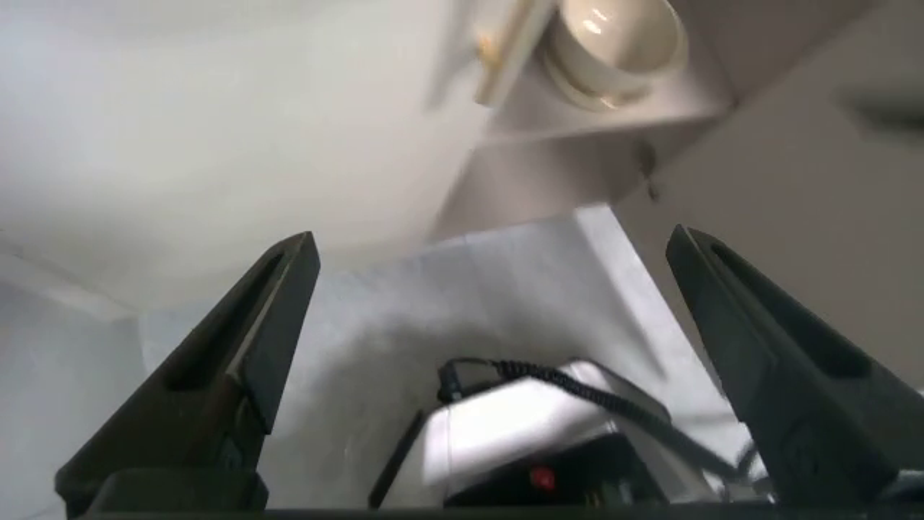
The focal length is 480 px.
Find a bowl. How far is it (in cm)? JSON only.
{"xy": [614, 48], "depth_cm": 52.0}
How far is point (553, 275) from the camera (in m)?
0.89
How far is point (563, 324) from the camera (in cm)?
87.2
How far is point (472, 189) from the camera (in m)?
0.74
